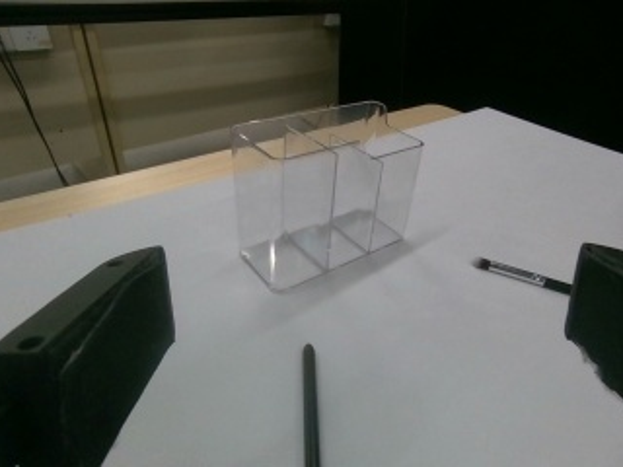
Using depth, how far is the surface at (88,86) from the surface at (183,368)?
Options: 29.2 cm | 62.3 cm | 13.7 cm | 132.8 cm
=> 132.8 cm
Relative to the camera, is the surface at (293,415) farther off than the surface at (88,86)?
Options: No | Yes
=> No
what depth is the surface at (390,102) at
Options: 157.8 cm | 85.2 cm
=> 157.8 cm
